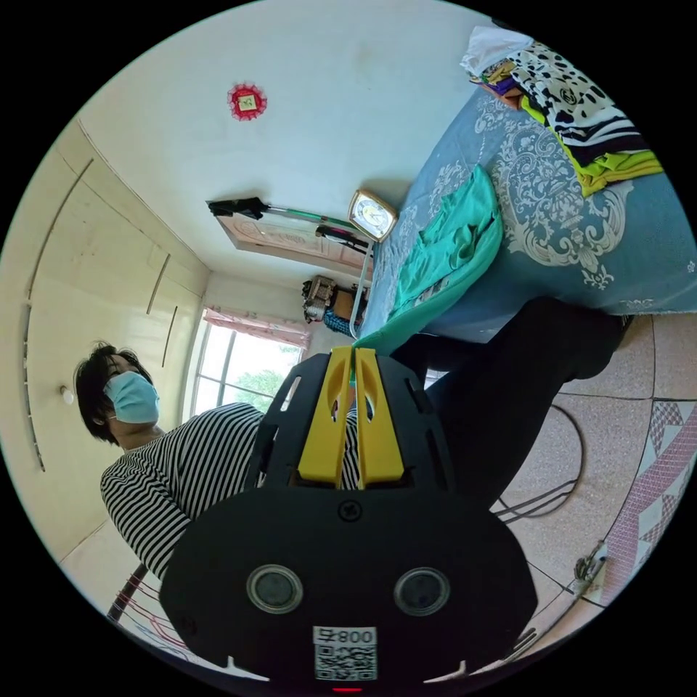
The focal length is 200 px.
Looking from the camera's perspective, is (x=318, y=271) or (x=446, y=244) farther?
(x=318, y=271)

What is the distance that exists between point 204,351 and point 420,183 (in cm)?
549.2

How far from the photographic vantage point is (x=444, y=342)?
0.919 metres

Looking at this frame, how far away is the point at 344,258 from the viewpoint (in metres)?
2.998

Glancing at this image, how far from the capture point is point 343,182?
1436mm

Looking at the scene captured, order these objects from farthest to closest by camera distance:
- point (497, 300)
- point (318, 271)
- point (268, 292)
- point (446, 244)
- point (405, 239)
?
point (268, 292) → point (318, 271) → point (405, 239) → point (446, 244) → point (497, 300)

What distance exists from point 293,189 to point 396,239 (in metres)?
1.202

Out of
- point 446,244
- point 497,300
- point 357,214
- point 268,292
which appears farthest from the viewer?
point 268,292

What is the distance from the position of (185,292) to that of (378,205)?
4.378 m

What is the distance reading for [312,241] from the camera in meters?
2.603

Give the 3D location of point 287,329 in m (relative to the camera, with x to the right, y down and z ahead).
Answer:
(-1.420, -0.556, 4.384)

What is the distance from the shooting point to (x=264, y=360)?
4604mm

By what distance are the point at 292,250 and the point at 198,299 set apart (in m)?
2.930

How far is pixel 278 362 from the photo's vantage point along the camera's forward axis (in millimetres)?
4639

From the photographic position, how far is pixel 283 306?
14.480 feet

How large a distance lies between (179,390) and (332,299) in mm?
4367

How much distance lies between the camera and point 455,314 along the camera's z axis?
62.7 cm

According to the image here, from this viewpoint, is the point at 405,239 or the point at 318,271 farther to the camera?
the point at 318,271

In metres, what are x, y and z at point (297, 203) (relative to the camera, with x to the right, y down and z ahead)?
(-0.583, -1.642, 1.818)

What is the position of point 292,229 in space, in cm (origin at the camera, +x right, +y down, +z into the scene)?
(-75.6, -162.9, 230.9)

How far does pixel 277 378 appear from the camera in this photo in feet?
15.136

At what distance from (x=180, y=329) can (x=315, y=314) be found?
3195 mm
